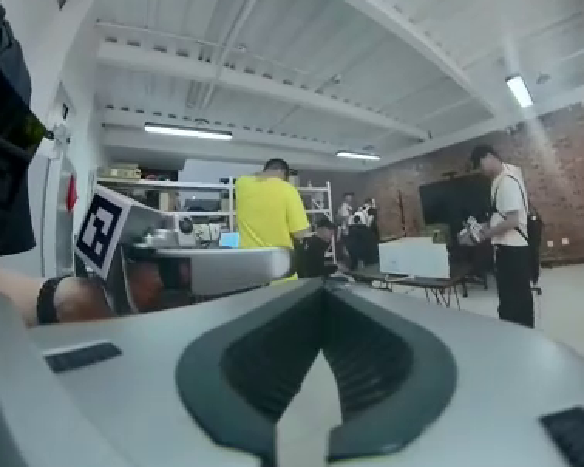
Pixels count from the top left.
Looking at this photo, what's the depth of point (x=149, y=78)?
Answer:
215.7 cm
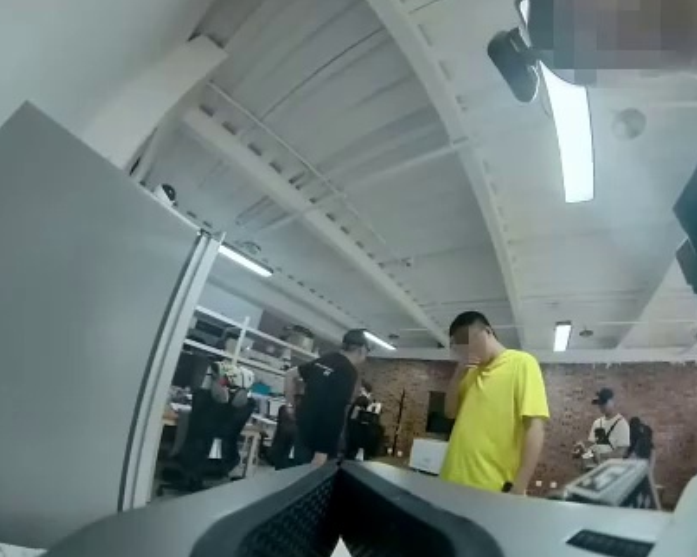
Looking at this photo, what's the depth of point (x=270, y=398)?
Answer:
326.9 cm
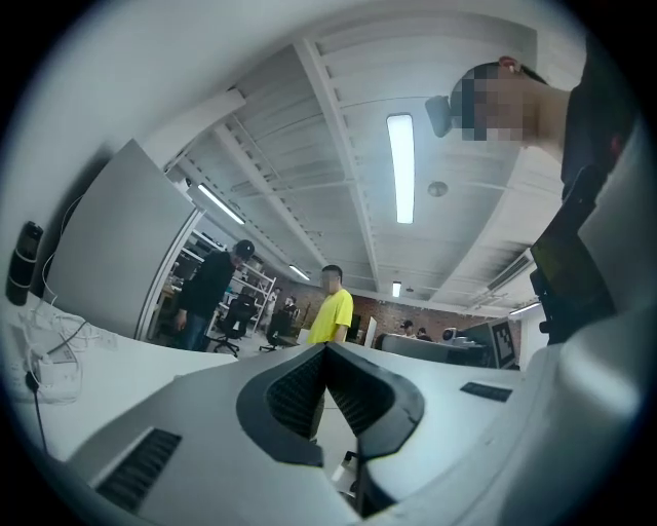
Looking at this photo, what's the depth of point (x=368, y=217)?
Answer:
237.7 cm
